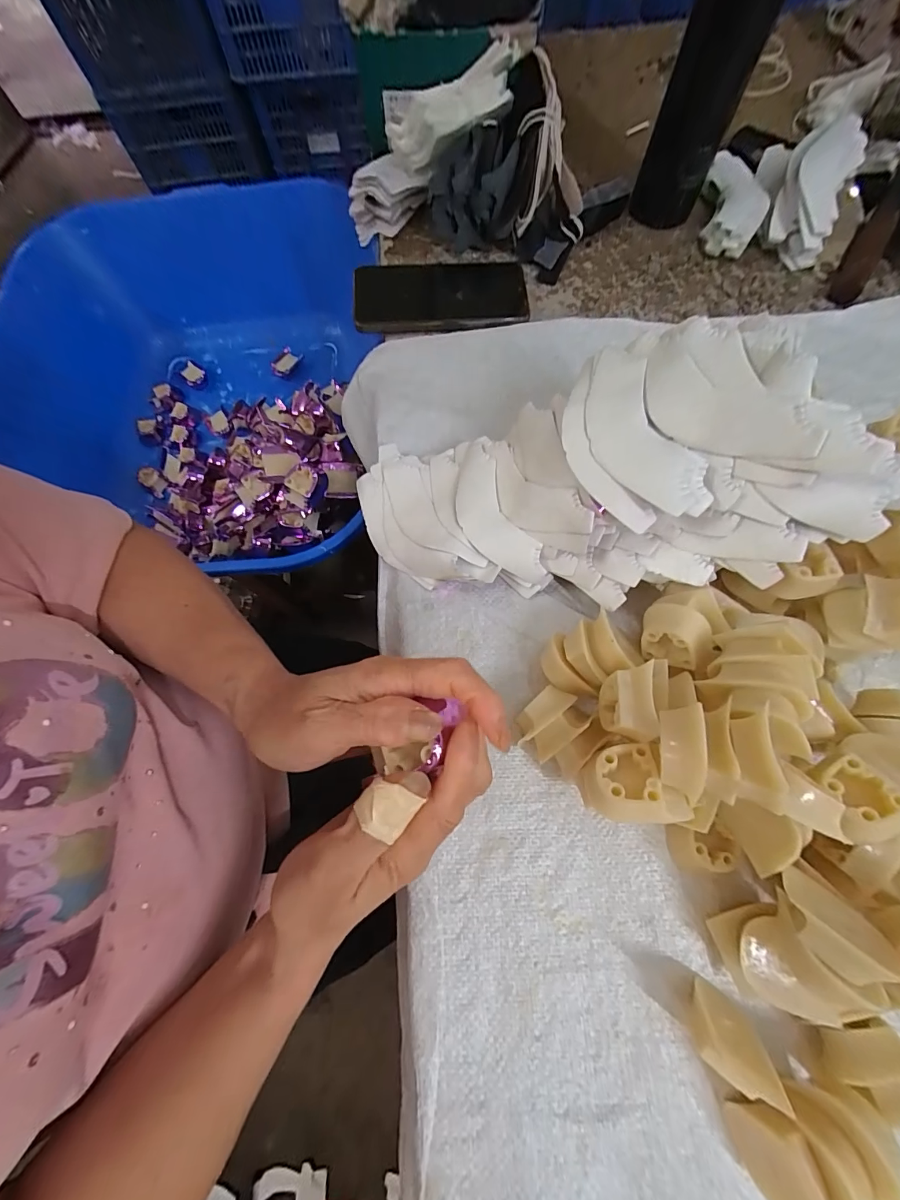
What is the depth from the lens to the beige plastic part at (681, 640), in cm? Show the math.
Edge pixels: (640, 638), (712, 638)
Real span across the line of sight ≈ 4.4 cm
Span in pixels = 712 - 640 = 72 px
Focal length ≈ 420 px
Depth = focal length · real span / span in pixels = 420 · 4.4 / 72 = 25.7 cm
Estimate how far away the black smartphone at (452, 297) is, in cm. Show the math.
Edge pixels: (353, 302), (527, 294)
Real span across the line of sight ≈ 16.4 cm
Span in pixels = √((527 - 353)² + (302 - 294)²) = 174 px
Depth = focal length · real span / span in pixels = 420 · 16.4 / 174 = 39.6 cm
